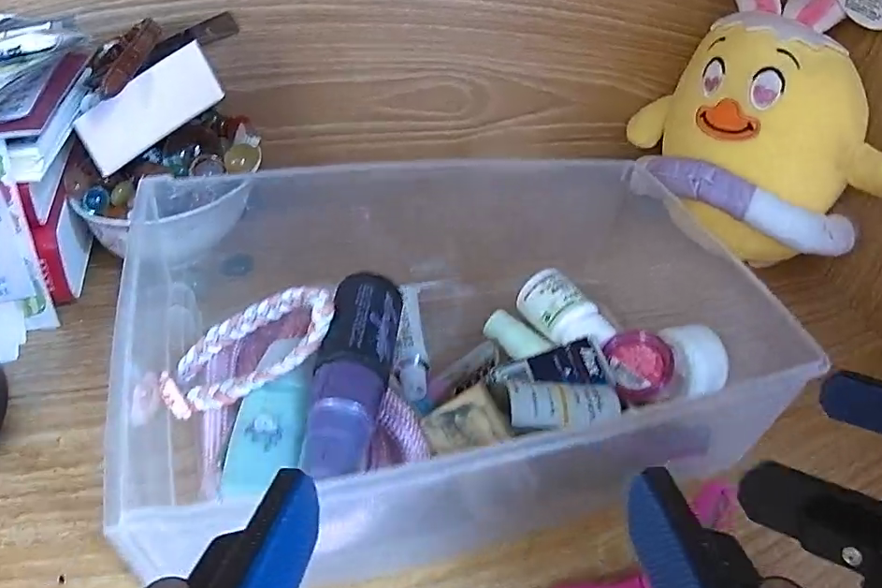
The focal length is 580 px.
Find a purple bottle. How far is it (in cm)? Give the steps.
Location: (353, 366)
Opposite edges: (315, 368), (385, 387)
Span in pixels = √((385 − 315)² + (387 − 368)²) = 73 px
Physical span ≈ 2.3 cm
Depth = focal length × physical span / span in pixels = 580 × 2.3 / 73 = 18.3 cm
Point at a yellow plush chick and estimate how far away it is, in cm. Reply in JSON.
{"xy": [763, 122], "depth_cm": 31.0}
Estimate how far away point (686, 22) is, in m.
0.38
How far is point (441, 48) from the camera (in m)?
0.34
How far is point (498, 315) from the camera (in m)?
0.27
